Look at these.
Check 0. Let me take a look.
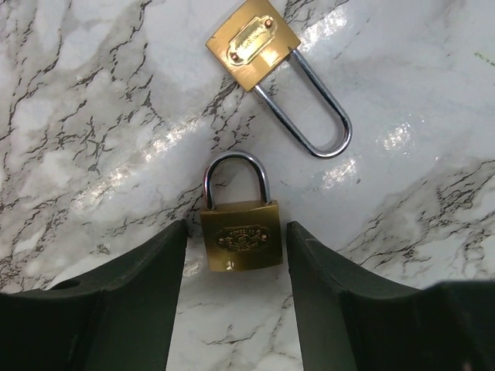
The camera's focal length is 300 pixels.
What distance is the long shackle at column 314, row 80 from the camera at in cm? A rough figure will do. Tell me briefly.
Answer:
Estimated at 13 centimeters.
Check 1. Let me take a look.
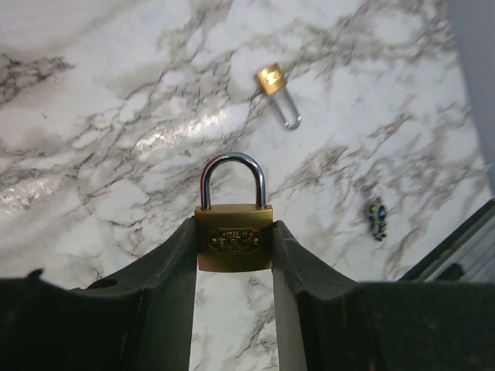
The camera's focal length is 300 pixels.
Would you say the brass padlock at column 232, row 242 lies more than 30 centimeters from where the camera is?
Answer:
no
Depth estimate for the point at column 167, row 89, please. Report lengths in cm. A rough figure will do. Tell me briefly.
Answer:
About 28 centimeters.
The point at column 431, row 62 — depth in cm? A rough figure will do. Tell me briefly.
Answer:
Roughly 47 centimeters from the viewpoint.
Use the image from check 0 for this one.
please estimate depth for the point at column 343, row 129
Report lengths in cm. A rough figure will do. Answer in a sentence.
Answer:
The point at column 343, row 129 sits about 14 centimeters away.
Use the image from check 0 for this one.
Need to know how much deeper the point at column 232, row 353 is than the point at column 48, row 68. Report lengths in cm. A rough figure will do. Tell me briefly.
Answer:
Approximately 4 centimeters.
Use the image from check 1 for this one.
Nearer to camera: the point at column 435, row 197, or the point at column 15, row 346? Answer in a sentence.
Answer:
The point at column 15, row 346 is closer.
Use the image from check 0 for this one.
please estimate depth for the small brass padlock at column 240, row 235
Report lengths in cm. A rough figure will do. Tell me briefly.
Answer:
14 centimeters from the camera.
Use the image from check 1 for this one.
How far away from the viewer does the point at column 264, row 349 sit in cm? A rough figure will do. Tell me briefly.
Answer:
33 centimeters.
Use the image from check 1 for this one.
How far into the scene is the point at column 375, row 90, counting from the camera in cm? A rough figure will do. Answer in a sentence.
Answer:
It's roughly 41 centimeters from the lens.
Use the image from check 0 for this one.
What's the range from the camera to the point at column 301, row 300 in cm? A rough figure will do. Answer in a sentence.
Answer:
I'd say 11 centimeters.
